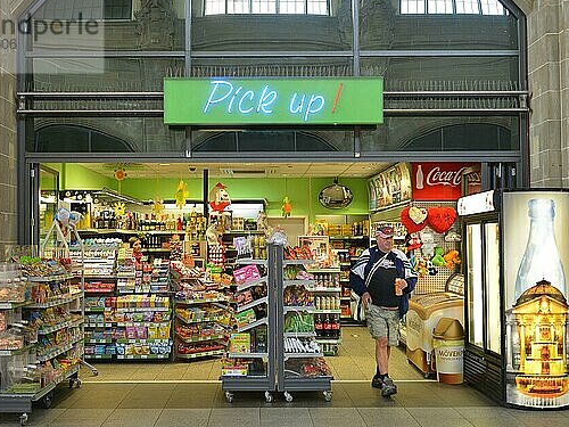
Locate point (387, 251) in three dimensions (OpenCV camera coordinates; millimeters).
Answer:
(1070, 390, 8926)

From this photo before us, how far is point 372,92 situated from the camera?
30.4 feet

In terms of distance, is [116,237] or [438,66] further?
[116,237]

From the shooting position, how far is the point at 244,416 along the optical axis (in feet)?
25.2

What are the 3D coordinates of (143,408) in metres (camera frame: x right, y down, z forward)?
(-1.33, 1.85, 8.11)

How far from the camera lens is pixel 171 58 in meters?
9.63

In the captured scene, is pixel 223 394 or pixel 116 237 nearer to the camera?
pixel 223 394

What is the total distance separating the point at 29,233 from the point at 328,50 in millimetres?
3944

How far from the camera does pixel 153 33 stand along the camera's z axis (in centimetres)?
967

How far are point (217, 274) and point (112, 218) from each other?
101 inches

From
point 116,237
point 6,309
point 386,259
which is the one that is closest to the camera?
point 6,309

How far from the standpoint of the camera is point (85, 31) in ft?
31.8

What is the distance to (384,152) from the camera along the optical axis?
31.3 ft

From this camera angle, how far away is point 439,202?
13.1 meters

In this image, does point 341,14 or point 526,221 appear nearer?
point 526,221

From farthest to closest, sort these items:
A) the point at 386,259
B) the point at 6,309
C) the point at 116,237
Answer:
the point at 116,237 > the point at 386,259 > the point at 6,309

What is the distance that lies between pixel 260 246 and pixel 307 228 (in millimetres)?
8649

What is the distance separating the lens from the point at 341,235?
17.0 m

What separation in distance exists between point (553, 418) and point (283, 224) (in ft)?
35.5

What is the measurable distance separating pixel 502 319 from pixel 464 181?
491 centimetres

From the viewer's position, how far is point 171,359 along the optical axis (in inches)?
440

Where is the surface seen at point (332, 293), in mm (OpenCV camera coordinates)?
(673, 1108, 11933)

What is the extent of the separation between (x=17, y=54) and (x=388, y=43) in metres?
4.16
